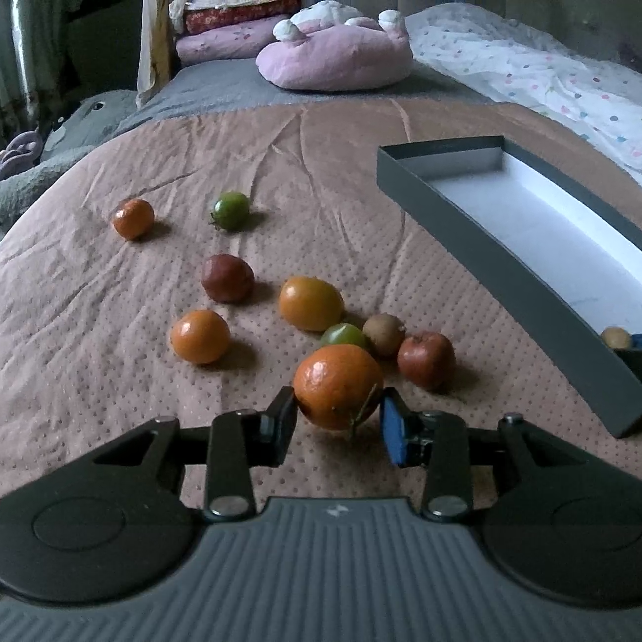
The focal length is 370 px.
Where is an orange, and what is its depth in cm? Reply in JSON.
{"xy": [338, 384], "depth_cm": 14.0}
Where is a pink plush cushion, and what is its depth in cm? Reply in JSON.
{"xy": [341, 57], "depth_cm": 54.4}
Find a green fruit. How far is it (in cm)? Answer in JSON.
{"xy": [231, 210], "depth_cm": 29.9}
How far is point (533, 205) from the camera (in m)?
0.340
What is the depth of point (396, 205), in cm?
32.9
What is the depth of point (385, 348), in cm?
20.3
